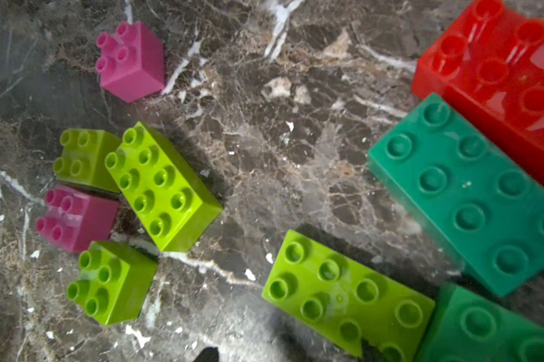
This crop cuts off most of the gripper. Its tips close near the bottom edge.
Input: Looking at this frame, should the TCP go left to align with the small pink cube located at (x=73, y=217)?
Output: Yes
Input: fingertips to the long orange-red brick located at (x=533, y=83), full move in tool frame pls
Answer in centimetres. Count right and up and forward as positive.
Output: (8.2, 8.5, 3.3)
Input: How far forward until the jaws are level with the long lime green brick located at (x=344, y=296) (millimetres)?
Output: 14
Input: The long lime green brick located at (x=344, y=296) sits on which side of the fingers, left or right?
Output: right
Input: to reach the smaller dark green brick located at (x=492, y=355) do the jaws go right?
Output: Yes
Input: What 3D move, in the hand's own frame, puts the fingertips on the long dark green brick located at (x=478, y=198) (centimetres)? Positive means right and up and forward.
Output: (6.5, 5.2, 1.9)
